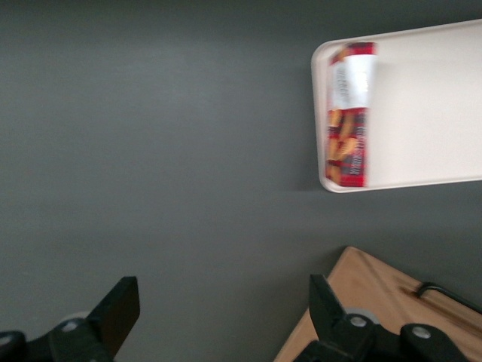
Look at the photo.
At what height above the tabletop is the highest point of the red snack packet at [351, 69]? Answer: approx. 9.7 centimetres
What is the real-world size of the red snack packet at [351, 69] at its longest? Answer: approx. 21.6 centimetres
